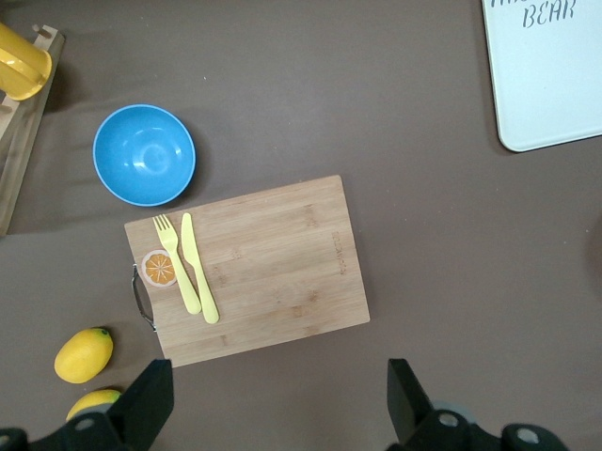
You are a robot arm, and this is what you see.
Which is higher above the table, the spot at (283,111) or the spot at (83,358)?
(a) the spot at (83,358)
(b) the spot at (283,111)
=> (a) the spot at (83,358)
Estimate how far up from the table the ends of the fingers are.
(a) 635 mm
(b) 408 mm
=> (b) 408 mm
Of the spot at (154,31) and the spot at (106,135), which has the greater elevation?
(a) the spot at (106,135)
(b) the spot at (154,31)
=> (a) the spot at (106,135)
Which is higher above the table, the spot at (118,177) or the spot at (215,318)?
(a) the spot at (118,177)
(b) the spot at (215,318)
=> (a) the spot at (118,177)
